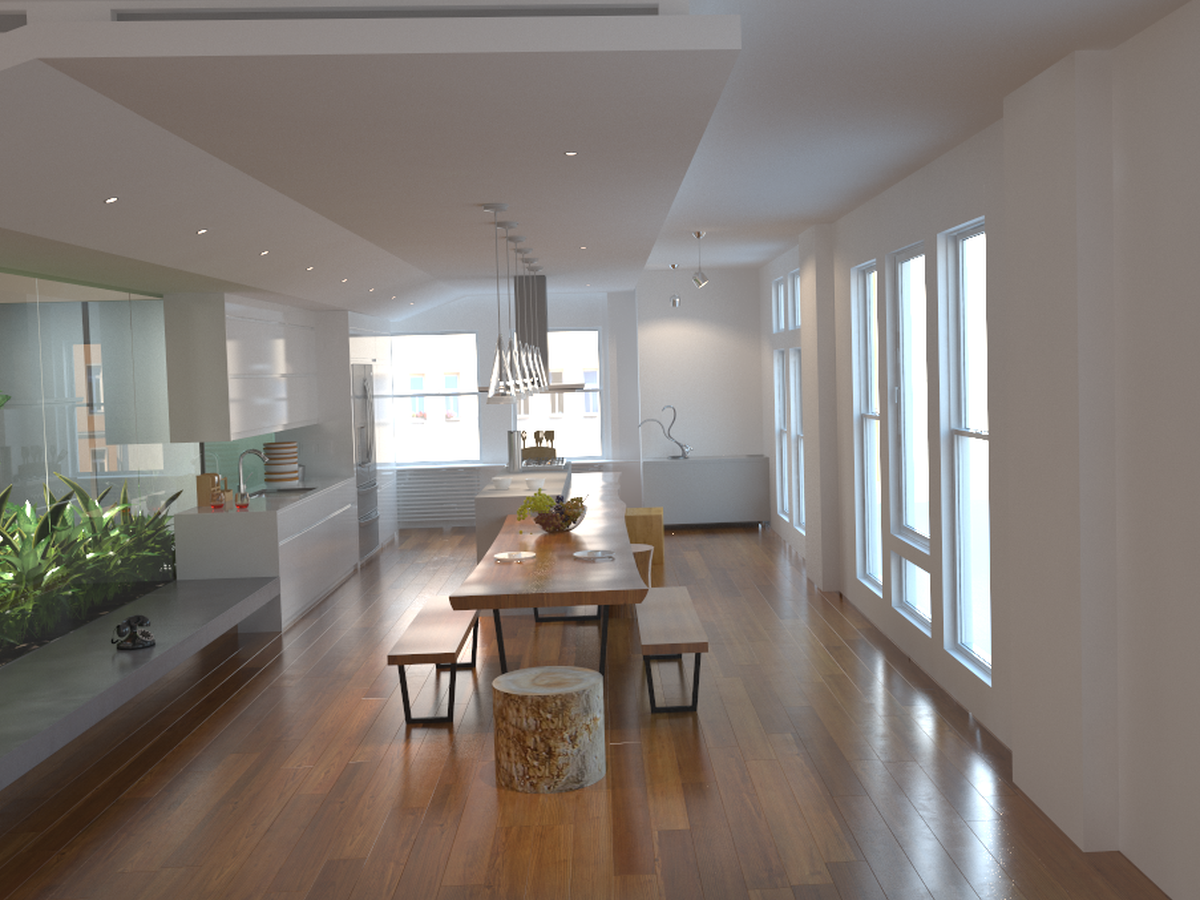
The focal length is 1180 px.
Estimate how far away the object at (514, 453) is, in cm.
1007.2
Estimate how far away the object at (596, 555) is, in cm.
623.8
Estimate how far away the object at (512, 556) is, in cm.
626.2
